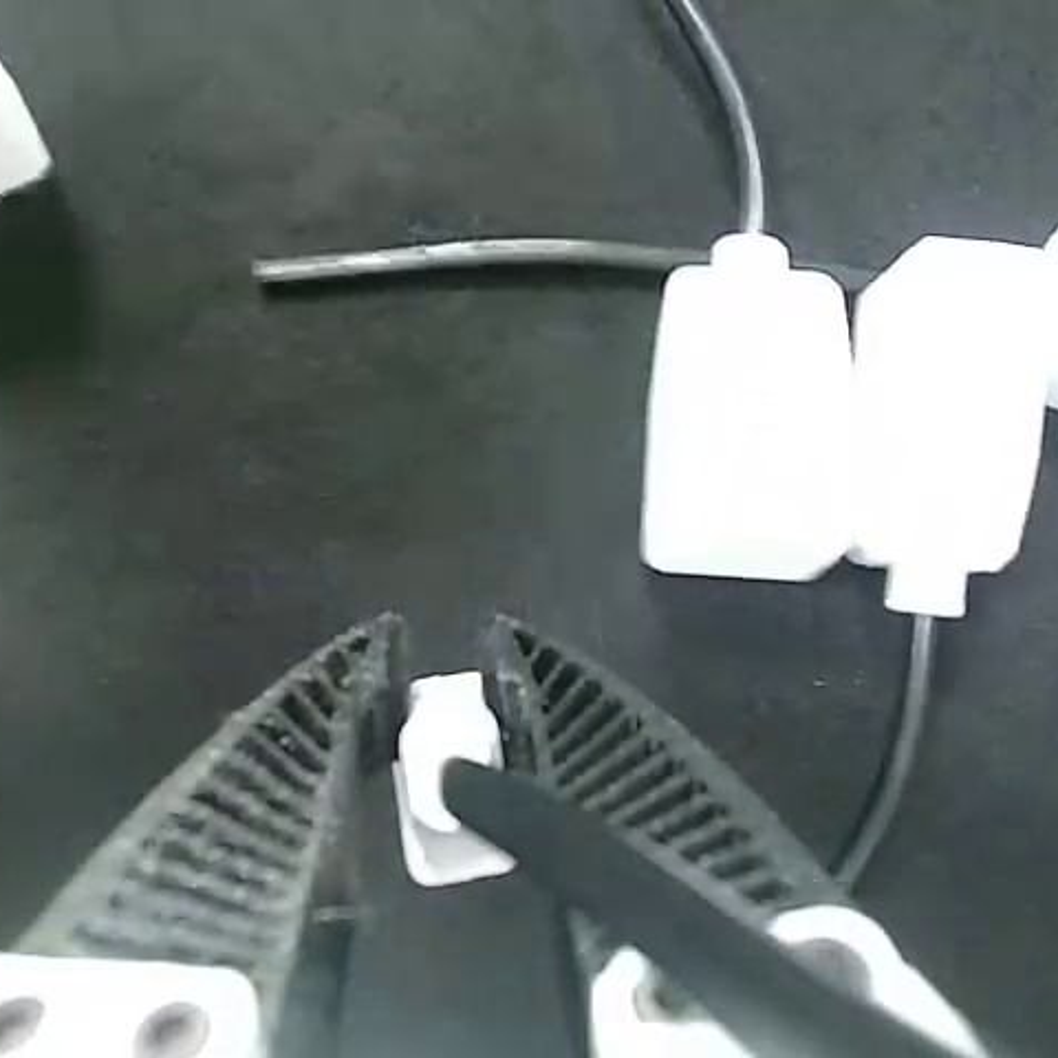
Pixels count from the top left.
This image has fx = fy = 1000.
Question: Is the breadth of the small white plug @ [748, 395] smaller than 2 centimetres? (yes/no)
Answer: no

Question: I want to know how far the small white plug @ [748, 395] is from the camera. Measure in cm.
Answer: 15.5

